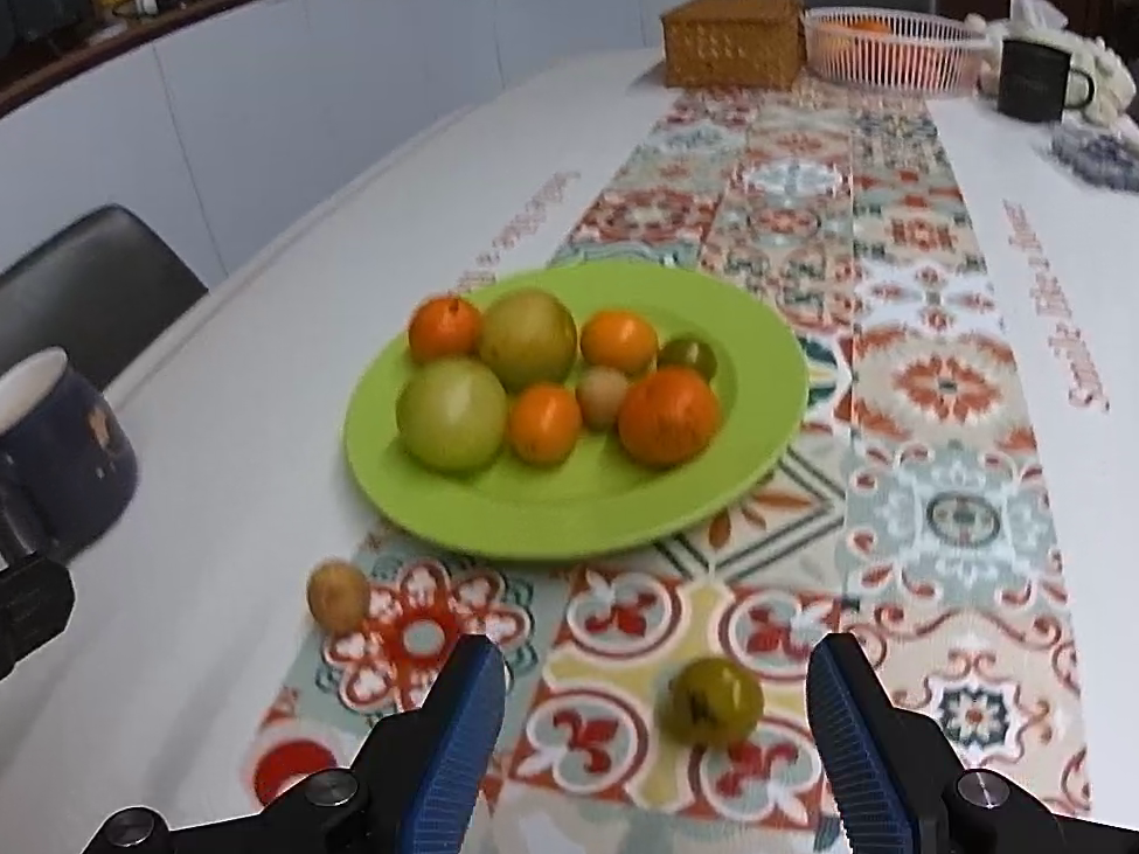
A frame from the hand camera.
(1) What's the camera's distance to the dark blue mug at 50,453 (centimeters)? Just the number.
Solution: 26.6
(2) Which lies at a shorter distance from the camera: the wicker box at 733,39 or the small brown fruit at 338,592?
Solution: small brown fruit
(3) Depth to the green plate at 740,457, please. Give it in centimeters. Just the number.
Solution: 29.0
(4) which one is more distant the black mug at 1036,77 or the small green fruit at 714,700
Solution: black mug
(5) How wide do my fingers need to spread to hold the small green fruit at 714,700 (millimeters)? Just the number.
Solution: 29
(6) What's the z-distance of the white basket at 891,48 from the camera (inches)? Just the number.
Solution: 29.1
